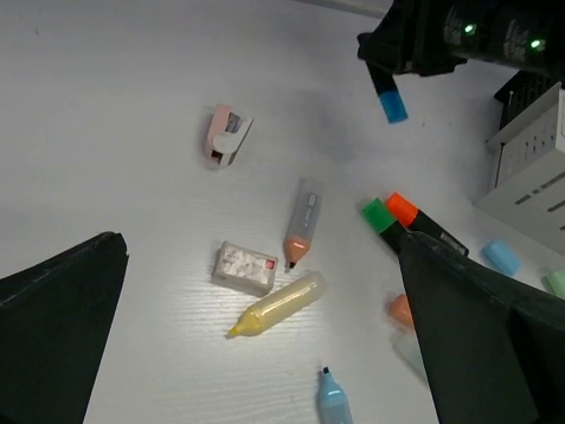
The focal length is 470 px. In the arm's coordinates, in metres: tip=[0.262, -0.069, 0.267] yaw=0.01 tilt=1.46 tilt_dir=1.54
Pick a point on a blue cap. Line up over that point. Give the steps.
Blue cap: pixel (392, 106)
Spot straight below the gripper: (174, 380)
Error right in the picture ~ 0.186 m
Error up in the picture ~ 0.264 m
Picture right, in the arm's axes = (cos(yaw), sin(yaw)) = (cos(0.01), sin(0.01)) = (1.000, 0.010)
Picture up, in the arm's axes = (-sin(yaw), cos(yaw)) = (-0.010, 1.000)
Move = error right * picture right + error up * picture up = 0.186 * (1.000, 0.010) + 0.264 * (-0.010, 1.000) = (0.183, 0.266) m
New position = tip + move = (0.262, -0.069) + (0.183, 0.266) = (0.445, 0.197) m
Distance to move = sqrt(0.183**2 + 0.266**2) = 0.323 m
Lined up already (within 0.02 m)? 0.323 >= 0.02, so no
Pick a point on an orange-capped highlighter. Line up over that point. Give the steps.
Orange-capped highlighter: pixel (413, 219)
Spot straight below the gripper: (174, 380)
Error right in the picture ~ 0.233 m
Error up in the picture ~ 0.171 m
Picture right, in the arm's axes = (cos(yaw), sin(yaw)) = (cos(0.01), sin(0.01)) = (1.000, 0.010)
Picture up, in the arm's axes = (-sin(yaw), cos(yaw)) = (-0.010, 1.000)
Move = error right * picture right + error up * picture up = 0.233 * (1.000, 0.010) + 0.171 * (-0.010, 1.000) = (0.231, 0.173) m
New position = tip + move = (0.262, -0.069) + (0.231, 0.173) = (0.493, 0.104) m
Distance to move = sqrt(0.231**2 + 0.173**2) = 0.289 m
Lined up already (within 0.02 m)? 0.289 >= 0.02, so no
